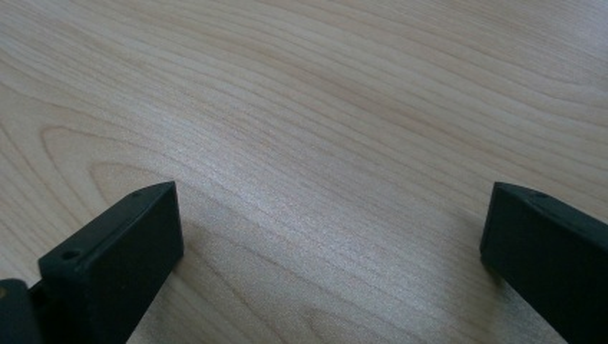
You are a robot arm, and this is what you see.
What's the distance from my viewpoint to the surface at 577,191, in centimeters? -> 10.5 centimeters
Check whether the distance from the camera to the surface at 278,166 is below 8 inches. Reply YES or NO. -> YES
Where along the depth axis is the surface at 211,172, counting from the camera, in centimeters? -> 10.8 centimeters
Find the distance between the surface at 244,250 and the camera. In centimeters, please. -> 9.7 centimeters
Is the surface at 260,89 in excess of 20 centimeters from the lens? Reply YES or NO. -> NO
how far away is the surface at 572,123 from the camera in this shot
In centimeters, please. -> 11.7 centimeters
